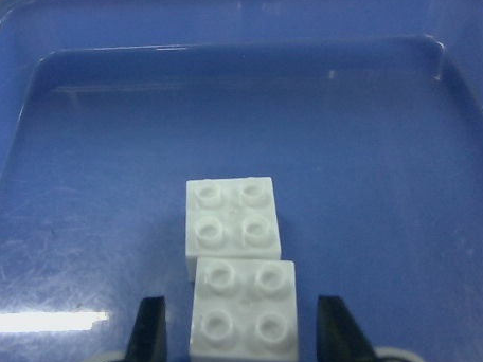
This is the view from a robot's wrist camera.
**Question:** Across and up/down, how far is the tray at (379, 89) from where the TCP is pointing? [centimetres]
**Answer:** 7.4 centimeters right and 7.6 centimeters up should do it.

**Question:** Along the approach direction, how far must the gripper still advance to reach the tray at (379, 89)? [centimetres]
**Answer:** About 9.2 centimeters, forward only.

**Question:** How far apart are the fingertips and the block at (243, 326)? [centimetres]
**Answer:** Looks like 1.5 centimeters.

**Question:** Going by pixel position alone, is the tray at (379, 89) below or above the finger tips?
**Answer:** In the picture, the tray at (379, 89) is above the finger tips.

